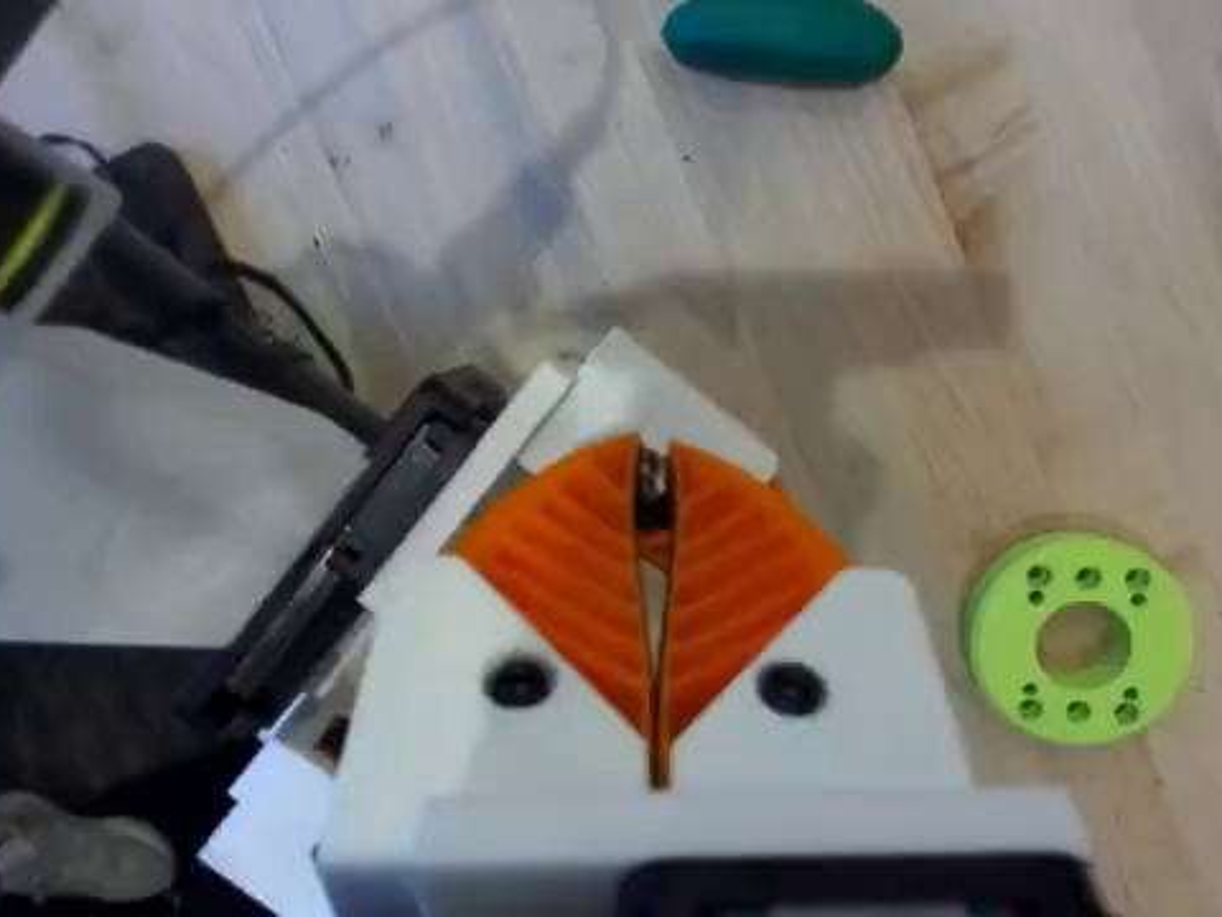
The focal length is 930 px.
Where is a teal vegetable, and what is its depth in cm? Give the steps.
Position in the image: (785, 39)
Edge pixels: (665, 44), (902, 44)
Span in the image = 902 - 665 = 237 px
Real span ≈ 9.0 cm
Distance = focal length × real span / span in the image = 930 × 9.0 / 237 = 35.3 cm
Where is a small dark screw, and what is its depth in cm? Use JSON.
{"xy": [645, 492], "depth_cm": 16.1}
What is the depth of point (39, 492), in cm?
18.2
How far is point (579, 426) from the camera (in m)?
0.22
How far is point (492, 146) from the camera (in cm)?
39.2
